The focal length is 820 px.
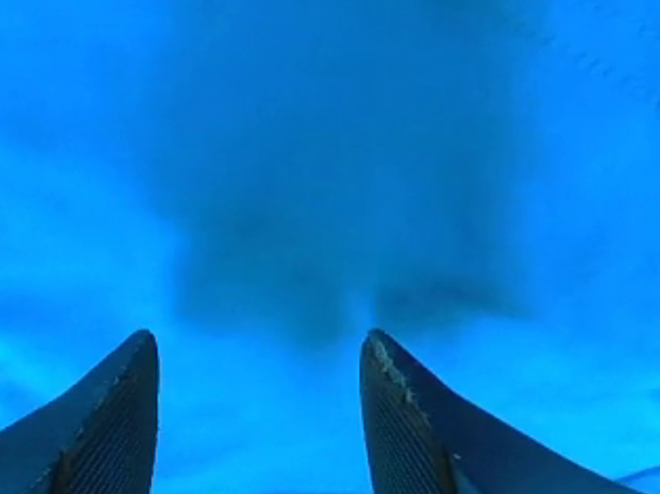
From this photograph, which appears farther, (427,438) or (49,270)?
(49,270)

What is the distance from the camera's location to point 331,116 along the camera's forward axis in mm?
137

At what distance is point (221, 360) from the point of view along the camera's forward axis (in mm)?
167

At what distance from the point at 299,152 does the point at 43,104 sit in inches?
1.77

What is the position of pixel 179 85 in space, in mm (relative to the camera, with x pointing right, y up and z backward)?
(-25, 27, -134)

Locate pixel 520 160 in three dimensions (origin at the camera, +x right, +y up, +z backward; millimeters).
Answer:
(32, 15, -141)

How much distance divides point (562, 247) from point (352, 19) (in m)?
0.057

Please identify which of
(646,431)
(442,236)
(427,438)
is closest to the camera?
(427,438)

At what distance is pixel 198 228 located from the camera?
150 mm

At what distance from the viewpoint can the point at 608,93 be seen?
134 mm

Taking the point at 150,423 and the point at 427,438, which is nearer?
the point at 427,438

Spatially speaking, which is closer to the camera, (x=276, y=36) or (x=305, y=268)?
(x=276, y=36)

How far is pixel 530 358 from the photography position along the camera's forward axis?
0.164 m

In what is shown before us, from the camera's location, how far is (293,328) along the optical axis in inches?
6.40

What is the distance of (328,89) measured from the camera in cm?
13.4

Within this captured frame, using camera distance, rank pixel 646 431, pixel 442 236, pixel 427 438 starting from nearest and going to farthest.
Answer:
1. pixel 427 438
2. pixel 442 236
3. pixel 646 431

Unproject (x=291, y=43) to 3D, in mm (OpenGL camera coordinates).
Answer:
(-6, 33, -130)

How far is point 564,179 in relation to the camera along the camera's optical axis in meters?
0.143

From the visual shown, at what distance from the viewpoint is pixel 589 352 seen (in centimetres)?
16.2

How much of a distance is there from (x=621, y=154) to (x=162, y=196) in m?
0.079

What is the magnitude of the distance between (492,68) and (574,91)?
0.014 meters

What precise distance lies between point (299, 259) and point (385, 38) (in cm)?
4.5
